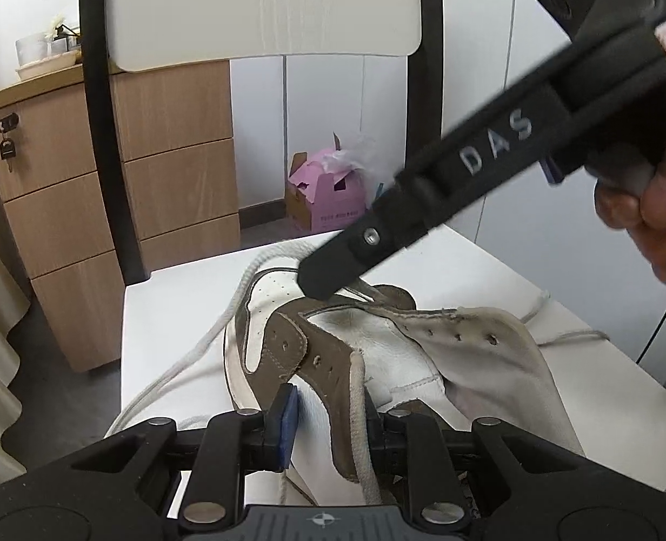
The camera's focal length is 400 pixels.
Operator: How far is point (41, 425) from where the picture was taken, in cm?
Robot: 60.0
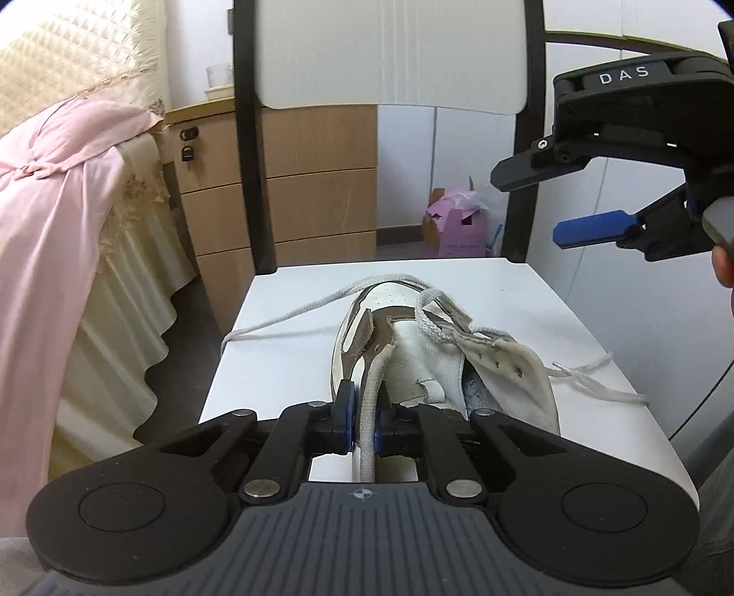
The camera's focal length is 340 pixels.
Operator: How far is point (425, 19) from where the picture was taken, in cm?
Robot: 26.0
